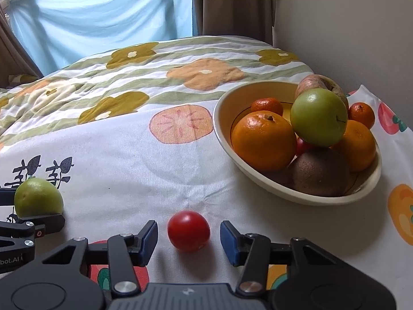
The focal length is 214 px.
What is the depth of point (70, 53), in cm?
117.1
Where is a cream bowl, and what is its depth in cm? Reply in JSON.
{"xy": [223, 124], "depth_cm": 21.6}
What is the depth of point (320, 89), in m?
0.148
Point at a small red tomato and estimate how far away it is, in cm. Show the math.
Pixel: (188, 231)
Endpoints: (176, 213), (200, 249)
Size in the image = sqrt((200 - 176)**2 + (249 - 213)**2) = 43 px
True size ~ 3.1 cm
Depth = focal length * true size / size in the image = 214 * 3.1 / 43 = 15.4 cm
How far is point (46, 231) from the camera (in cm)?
15.4
